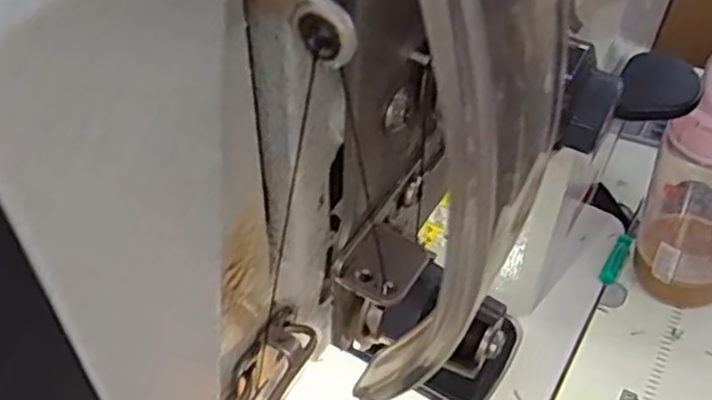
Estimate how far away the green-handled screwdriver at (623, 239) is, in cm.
56.9
